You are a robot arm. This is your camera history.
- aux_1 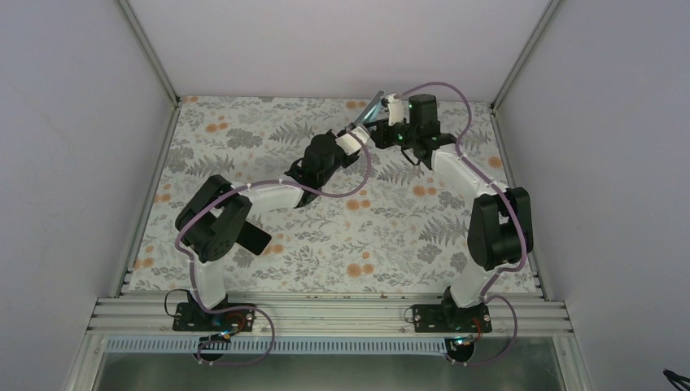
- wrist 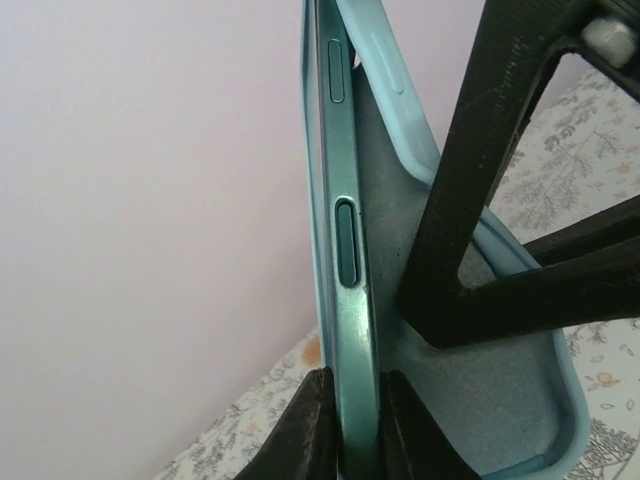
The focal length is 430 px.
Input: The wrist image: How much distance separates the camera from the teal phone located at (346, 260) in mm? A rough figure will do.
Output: 83 mm
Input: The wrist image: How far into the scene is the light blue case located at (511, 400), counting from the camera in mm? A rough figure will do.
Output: 98 mm
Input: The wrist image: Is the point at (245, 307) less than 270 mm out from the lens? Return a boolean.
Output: False
